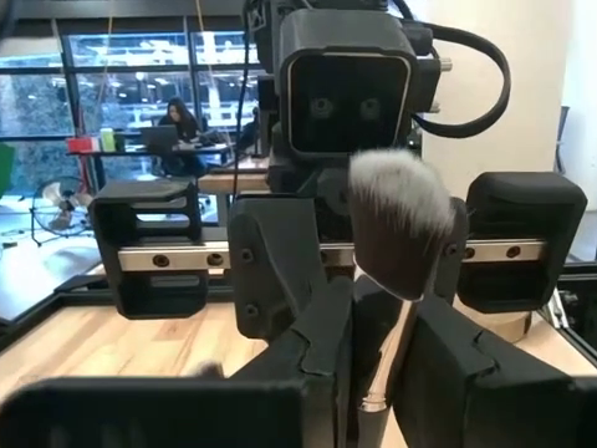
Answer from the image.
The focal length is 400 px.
[request] Distance between the surface at <445, 167> and the surface at <575, 370> please
Tell me briefly.
[reply] About 10.9 inches apart.
[request] What is the depth value of the surface at <98, 365>? Tell me briefly.
[reply] I'd say 20.4 inches.
[request] What's the camera's distance to the surface at <575, 370>? Tell me briefly.
[reply] About 16.9 inches.
[request] What is the true 3D distance from the surface at <98, 365> to the surface at <326, 326>? Tell me briefly.
[reply] approx 20.9 inches
[request] Can you tell how much farther the camera is from the surface at <174, 111> than from the surface at <326, 326>? Tell me briefly.
[reply] I'd say 153.0 inches.
[request] Length of the straight line joining the surface at <174, 111> and the surface at <161, 222>? Tell me briefly.
[reply] Close to 161.2 inches.
